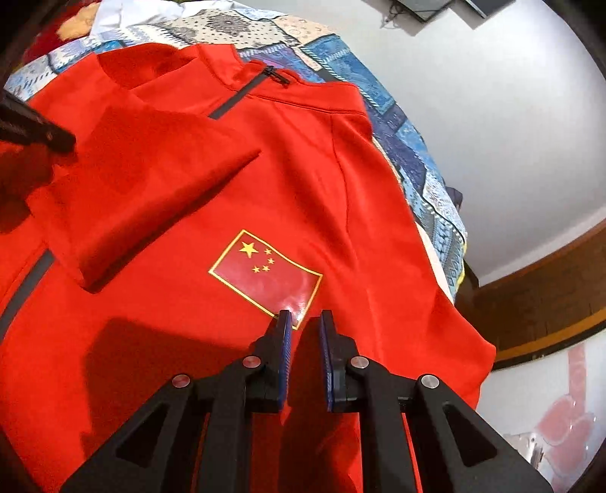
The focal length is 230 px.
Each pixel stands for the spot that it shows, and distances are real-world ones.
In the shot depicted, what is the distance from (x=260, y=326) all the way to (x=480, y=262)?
7.295 ft

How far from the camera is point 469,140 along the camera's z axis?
3.358 ft

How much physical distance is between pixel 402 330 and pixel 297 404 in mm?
97

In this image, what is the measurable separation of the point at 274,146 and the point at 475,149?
4.919ft

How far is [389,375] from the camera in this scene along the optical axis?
6.7 centimetres

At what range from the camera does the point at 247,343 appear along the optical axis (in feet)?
0.345

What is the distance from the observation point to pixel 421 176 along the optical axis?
1.199 feet

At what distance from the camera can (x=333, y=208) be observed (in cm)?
16.1

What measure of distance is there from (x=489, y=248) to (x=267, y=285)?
6.905 ft

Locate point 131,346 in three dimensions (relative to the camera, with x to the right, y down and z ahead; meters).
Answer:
(-0.079, 0.042, 0.078)

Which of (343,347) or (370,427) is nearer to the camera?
(370,427)

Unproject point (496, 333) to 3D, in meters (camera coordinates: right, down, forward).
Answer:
(1.477, 0.606, 1.266)

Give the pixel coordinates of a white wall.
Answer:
[492,95]

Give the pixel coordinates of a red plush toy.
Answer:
(42,42)

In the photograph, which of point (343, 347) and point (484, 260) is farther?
point (484, 260)

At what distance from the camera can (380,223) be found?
190mm

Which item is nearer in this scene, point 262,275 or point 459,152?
point 262,275

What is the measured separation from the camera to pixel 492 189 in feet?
3.826

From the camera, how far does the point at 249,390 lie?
6.5 cm
